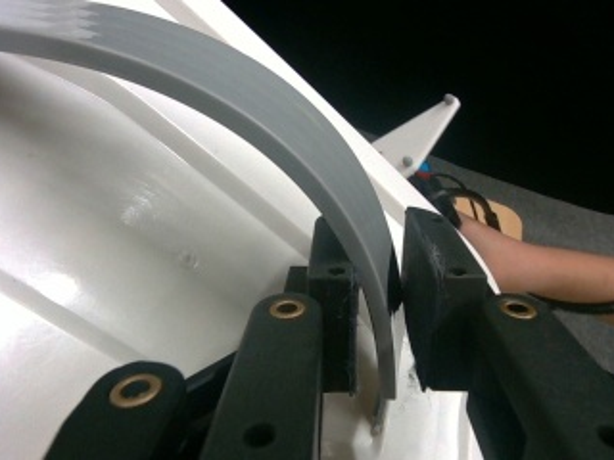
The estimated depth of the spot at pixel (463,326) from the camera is 7.5 cm.
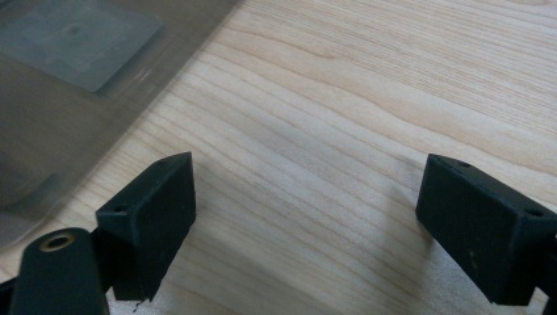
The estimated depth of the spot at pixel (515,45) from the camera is 14.0 cm.
